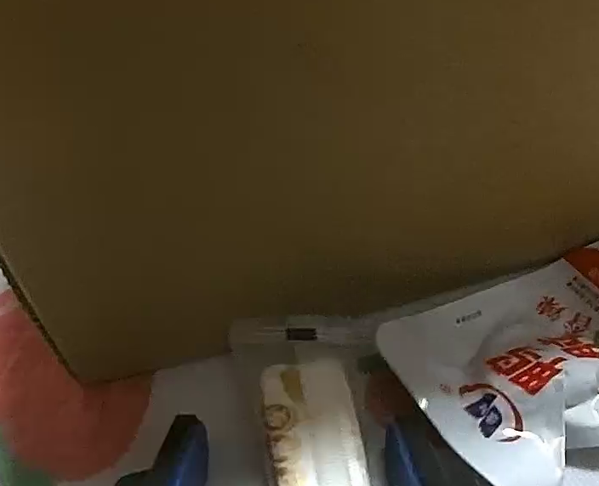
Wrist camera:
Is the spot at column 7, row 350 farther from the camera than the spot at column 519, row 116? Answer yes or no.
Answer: yes
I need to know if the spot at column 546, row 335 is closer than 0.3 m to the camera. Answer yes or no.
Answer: yes
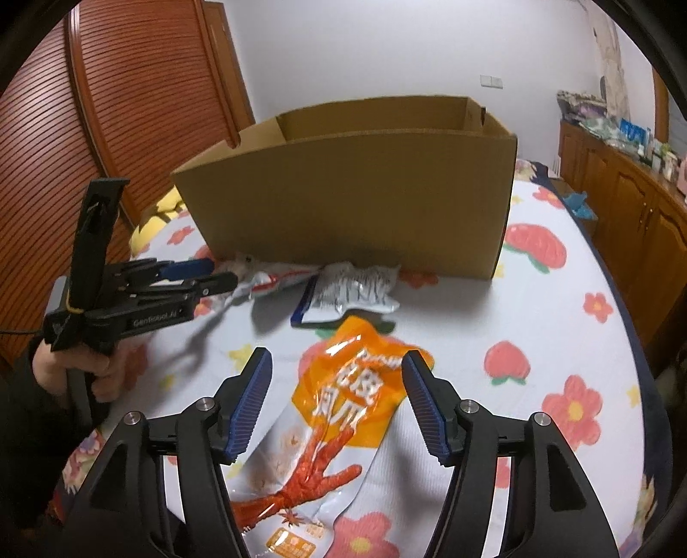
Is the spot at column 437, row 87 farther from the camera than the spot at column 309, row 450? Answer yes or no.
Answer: yes
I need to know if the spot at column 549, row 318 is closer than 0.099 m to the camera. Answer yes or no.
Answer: no
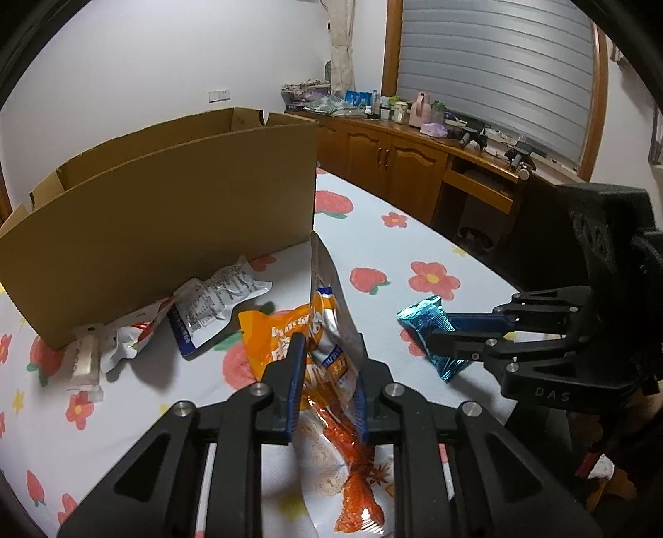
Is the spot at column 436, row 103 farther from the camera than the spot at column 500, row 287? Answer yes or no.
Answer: yes
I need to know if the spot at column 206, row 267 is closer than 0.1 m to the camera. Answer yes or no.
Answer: no
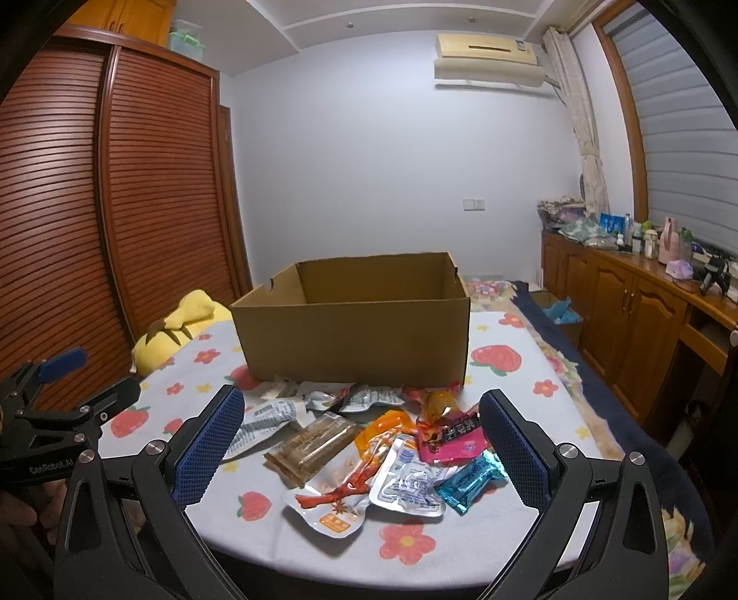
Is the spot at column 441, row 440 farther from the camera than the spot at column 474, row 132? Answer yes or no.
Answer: no
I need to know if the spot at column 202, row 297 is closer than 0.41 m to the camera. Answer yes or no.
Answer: no
